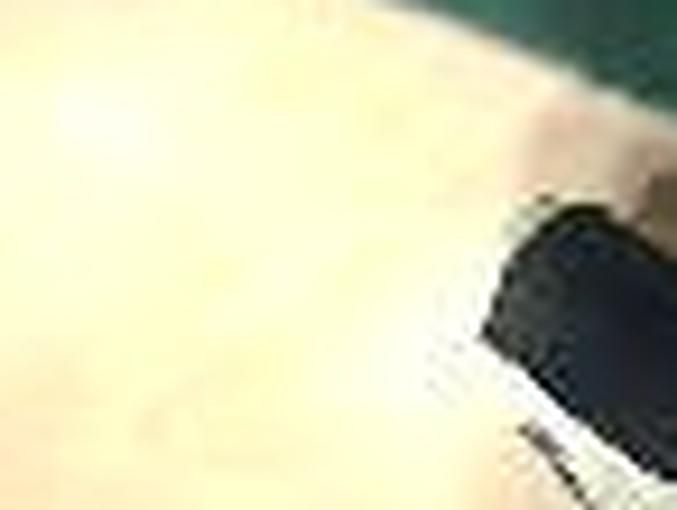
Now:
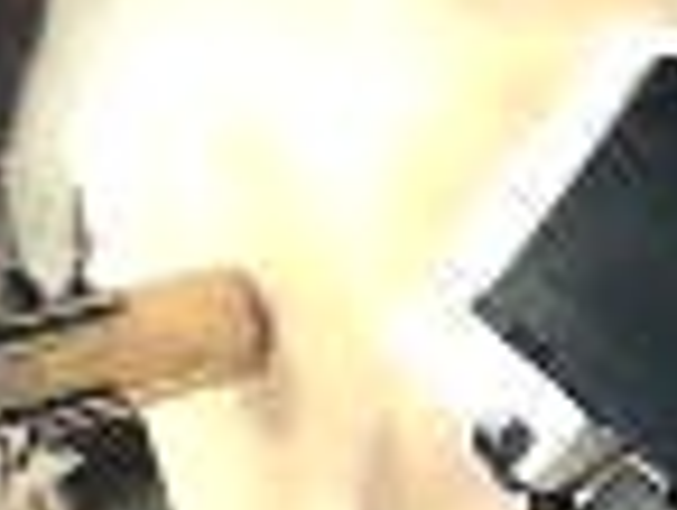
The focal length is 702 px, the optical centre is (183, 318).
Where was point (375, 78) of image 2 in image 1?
out of view
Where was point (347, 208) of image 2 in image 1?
out of view
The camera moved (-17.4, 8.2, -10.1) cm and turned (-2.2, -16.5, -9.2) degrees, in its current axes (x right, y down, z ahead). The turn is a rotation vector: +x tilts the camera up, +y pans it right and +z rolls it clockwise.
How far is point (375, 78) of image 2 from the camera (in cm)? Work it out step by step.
Match in image 1: out of view, so can't triangulate
Depth by eye ≈ 40.3 cm
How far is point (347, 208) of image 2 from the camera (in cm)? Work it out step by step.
Match in image 1: out of view, so can't triangulate
Depth by eye ≈ 45.7 cm
